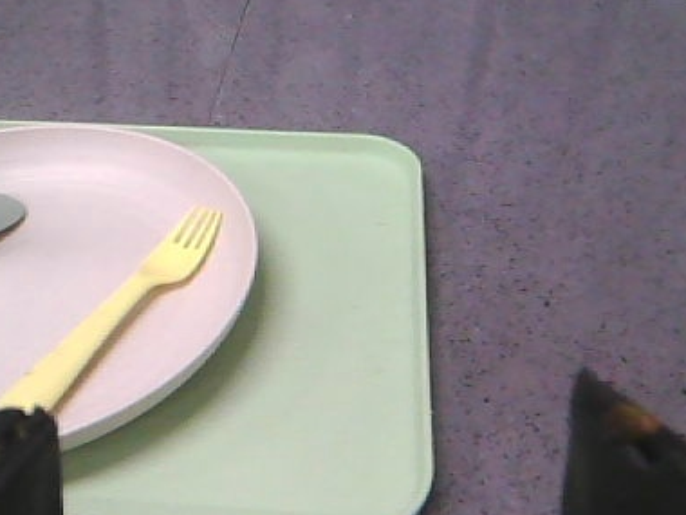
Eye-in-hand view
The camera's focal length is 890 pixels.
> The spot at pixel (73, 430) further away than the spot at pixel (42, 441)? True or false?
True
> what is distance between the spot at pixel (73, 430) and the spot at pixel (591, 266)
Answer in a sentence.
My estimate is 25.7 centimetres.
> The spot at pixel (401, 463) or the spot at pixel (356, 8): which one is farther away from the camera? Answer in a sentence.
My answer is the spot at pixel (356, 8).
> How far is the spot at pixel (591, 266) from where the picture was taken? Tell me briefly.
Looks like 44.0 centimetres.
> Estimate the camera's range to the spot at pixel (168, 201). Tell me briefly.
Looks like 45.2 centimetres.
